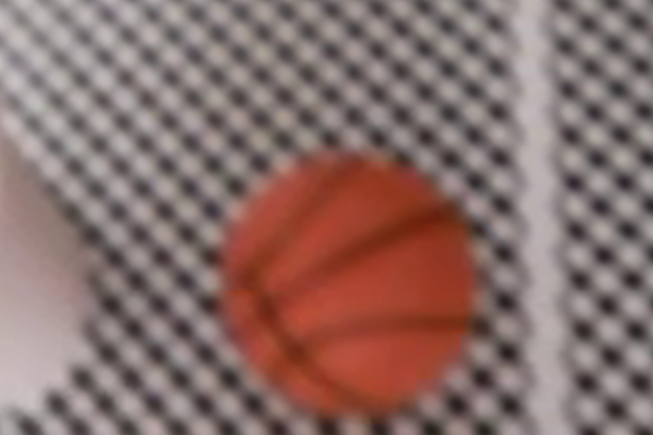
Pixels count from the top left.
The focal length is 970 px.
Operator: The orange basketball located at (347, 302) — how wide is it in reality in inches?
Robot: About 2.1in.
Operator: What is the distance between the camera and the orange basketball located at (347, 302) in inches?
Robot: 7.7in, roughly.
